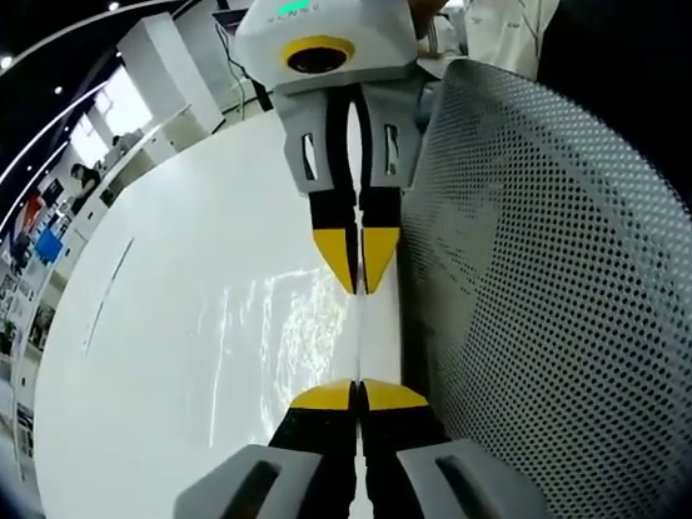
Tell me the distance between the camera and the white table at (184, 332). In cm, please.
Answer:
Roughly 26.0 centimetres.
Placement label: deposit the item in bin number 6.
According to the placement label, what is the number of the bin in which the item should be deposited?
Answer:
Bin number 6
Please report the distance between the lens and the spot at (466, 205). In cm, please.
Answer:
Looks like 16.0 centimetres.
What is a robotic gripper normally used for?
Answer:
It is normally used for grasping, holding and moving objects.
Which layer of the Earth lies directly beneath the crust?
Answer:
The mantle
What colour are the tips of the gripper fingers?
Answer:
Yellow
What's the distance from my viewpoint to the spot at (180, 98)? In cm, please.
Answer:
The spot at (180, 98) sits about 280.1 centimetres away.
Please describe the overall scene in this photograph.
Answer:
Two grippers with pointed jaws face each other above a smooth, glossy surface in an indoor room. A large panel with many small holes stands on the right. Shelves or counters holding various items and a person are visible in the background on the left.
